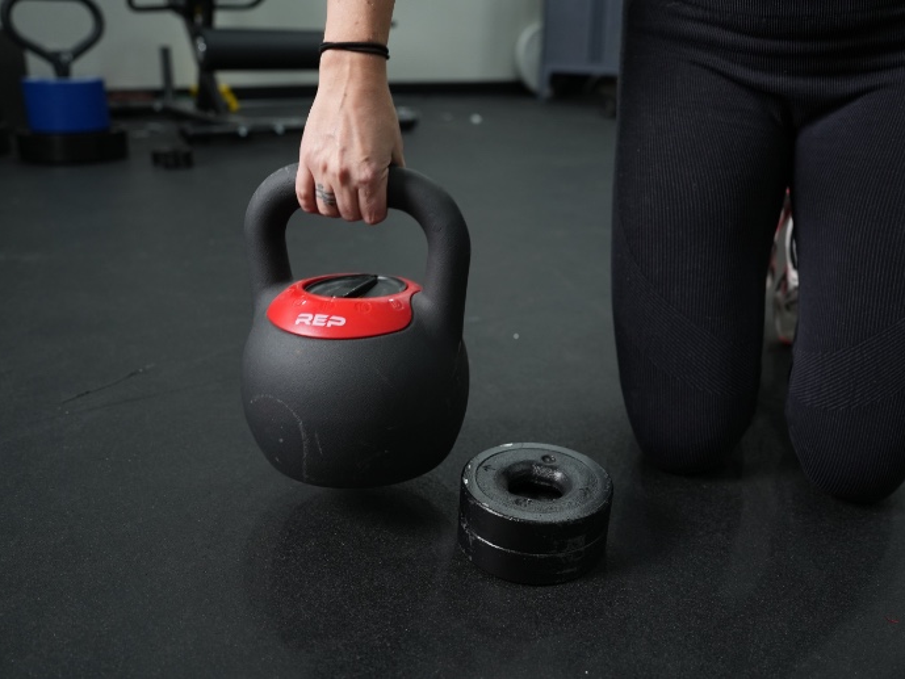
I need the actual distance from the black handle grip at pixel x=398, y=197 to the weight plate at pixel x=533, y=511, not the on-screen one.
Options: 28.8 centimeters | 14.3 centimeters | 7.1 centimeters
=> 28.8 centimeters
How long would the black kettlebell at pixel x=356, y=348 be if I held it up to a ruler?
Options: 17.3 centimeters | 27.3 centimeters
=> 27.3 centimeters
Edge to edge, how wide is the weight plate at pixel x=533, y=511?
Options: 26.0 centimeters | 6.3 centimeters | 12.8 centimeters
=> 12.8 centimeters
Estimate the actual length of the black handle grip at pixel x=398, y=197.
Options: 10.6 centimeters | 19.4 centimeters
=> 19.4 centimeters
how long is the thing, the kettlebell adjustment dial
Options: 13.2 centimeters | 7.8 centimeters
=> 13.2 centimeters
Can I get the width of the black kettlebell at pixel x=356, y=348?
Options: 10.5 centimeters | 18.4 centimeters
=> 18.4 centimeters
